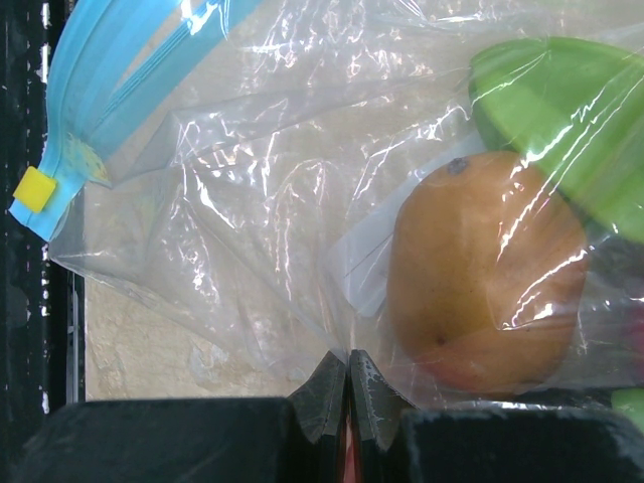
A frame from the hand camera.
1. Suppose the bag near (x=447, y=185) and a cup placed at the exact middle of the image trade positions. Which way does the cup travel, left or right? Answer in JSON.
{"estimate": "right"}
2. Which side of the bag near (x=447, y=185) do I nudge, left or right, so it ends up farther from the middle of the image? Answer in JSON.
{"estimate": "left"}
